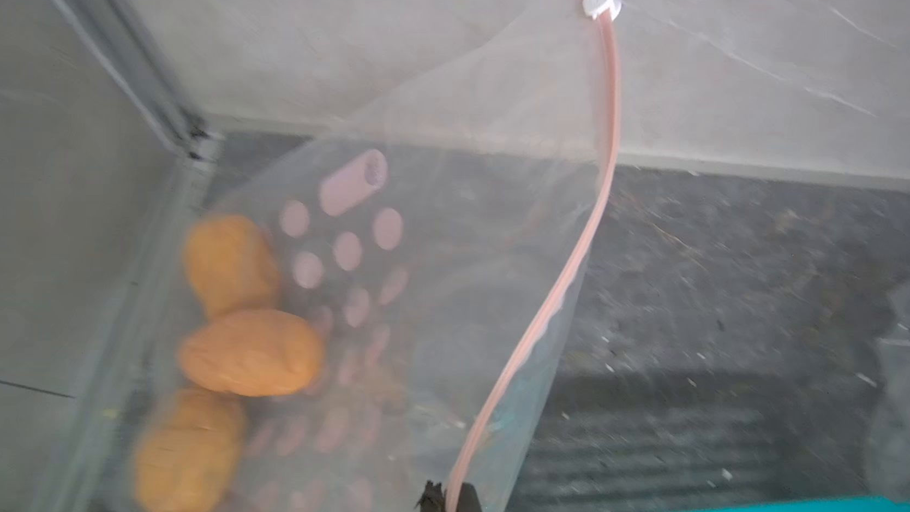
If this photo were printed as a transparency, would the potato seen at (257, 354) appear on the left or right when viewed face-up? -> left
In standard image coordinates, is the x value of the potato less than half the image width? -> yes
